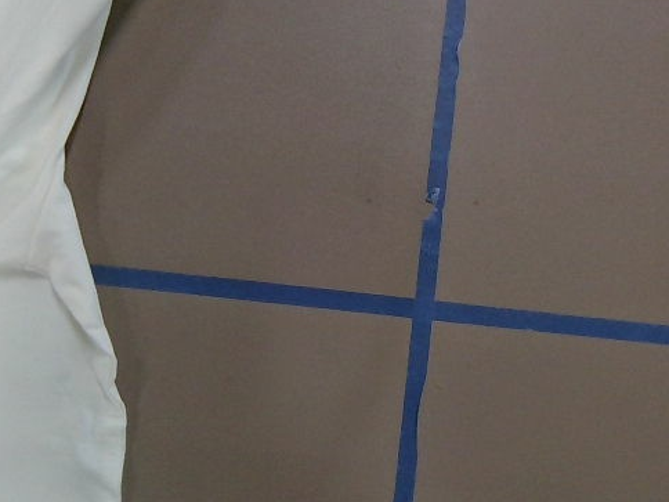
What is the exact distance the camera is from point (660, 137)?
1.092 feet

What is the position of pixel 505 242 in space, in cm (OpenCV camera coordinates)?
(8.7, -0.4, 32.8)

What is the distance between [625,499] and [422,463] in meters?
0.104

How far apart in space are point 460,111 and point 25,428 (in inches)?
10.61

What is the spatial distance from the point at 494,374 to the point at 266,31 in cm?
21.0

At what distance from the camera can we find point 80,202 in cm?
32.1

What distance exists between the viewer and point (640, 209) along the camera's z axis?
0.331 meters

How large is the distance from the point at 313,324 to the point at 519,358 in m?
0.106

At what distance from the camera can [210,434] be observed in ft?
1.048

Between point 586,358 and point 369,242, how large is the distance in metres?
0.125

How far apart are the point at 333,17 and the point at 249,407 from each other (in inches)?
8.01

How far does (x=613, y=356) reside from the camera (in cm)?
32.9

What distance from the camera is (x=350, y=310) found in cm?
32.4

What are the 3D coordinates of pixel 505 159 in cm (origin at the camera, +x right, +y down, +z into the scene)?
(8.7, -4.7, 32.9)

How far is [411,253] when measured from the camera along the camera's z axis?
1.070 ft

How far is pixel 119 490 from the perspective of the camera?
31.4cm

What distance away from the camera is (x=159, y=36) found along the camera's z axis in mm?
324

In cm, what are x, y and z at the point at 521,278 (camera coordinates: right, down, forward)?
(9.5, 1.4, 32.8)
